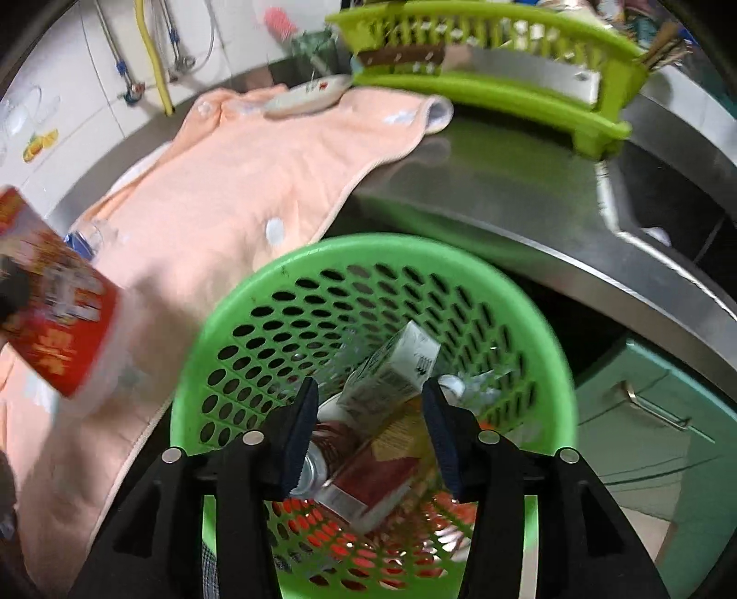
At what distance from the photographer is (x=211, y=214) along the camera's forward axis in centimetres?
23.0

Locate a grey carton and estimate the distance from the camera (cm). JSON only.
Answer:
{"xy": [392, 369], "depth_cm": 24.1}

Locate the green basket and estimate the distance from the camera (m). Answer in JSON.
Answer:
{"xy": [369, 258], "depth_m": 0.234}

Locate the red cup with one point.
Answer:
(55, 304)

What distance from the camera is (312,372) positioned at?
32.4cm

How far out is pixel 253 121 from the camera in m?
0.42

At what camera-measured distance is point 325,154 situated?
0.831 ft

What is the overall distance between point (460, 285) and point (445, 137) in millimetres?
187

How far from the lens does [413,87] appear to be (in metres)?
0.28

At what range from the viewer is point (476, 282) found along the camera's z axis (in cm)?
19.5

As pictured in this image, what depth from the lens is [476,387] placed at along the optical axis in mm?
249

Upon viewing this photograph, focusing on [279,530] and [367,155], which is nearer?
[279,530]

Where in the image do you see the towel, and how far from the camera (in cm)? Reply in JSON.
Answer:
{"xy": [258, 184], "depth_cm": 24.2}

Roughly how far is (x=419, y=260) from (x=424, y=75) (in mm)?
270

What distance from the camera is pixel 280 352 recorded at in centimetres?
27.4

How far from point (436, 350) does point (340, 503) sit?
0.17 metres

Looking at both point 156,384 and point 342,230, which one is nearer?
point 156,384

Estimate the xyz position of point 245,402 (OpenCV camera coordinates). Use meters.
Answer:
(-0.113, 0.083, 0.236)

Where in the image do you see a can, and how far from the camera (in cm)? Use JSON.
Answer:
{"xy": [316, 466], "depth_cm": 20.6}

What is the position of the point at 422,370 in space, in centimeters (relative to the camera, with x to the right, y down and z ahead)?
(5.0, 5.2, 25.1)

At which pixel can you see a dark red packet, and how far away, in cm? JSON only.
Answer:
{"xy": [378, 475], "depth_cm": 19.2}

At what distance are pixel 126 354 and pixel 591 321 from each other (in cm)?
38.9
